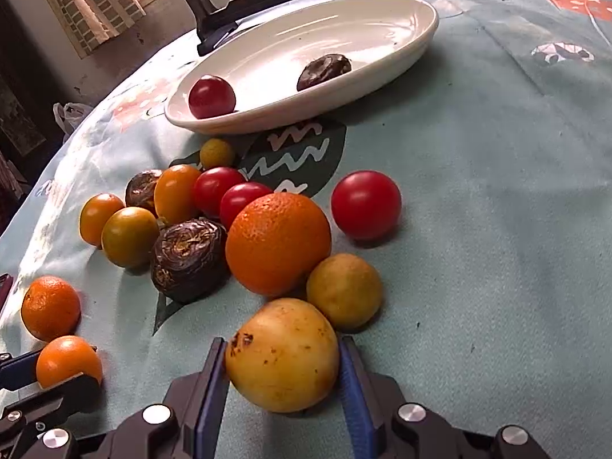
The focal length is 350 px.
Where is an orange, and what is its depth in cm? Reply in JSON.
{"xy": [279, 238], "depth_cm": 13.1}
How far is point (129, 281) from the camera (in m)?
0.211
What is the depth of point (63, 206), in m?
0.350
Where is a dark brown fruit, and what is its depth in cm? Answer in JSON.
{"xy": [187, 260], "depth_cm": 16.6}
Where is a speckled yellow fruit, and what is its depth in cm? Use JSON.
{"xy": [282, 356], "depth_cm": 10.4}
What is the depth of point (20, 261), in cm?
33.1
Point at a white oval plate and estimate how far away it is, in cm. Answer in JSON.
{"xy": [383, 34], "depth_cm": 27.5}
